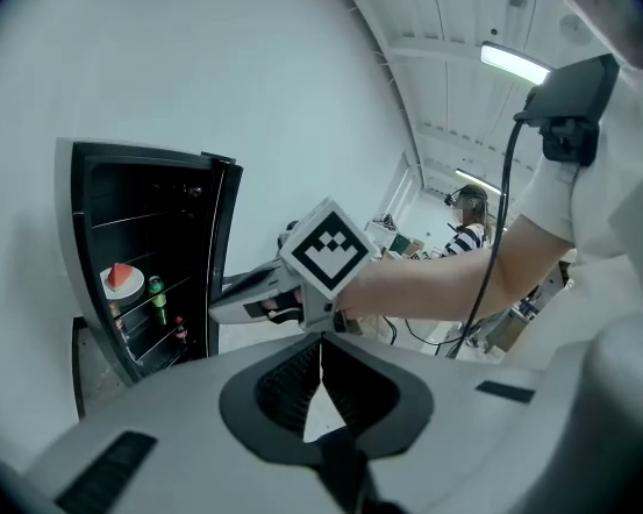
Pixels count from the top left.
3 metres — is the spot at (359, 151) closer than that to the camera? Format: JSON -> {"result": true}
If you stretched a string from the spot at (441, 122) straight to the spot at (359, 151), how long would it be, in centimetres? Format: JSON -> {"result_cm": 166.6}
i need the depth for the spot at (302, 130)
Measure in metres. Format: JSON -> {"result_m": 1.214}
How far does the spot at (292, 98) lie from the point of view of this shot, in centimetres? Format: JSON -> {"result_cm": 97.8}
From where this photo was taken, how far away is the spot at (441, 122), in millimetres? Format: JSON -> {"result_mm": 2012}
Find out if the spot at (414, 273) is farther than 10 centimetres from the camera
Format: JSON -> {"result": true}
